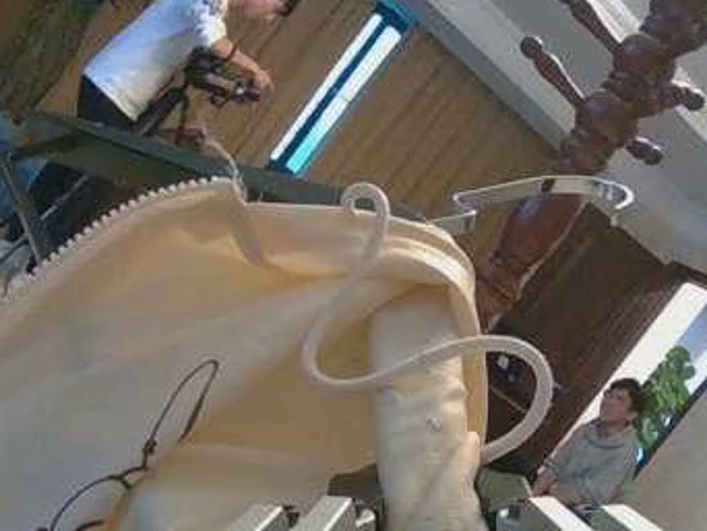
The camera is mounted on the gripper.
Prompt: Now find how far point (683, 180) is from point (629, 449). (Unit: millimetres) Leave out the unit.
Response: 1914

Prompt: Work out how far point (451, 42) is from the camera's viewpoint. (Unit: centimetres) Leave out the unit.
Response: 482.8

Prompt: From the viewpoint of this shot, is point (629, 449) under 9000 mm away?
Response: yes

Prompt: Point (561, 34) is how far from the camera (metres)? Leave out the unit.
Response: 4.308

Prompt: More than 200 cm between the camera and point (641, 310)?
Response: yes

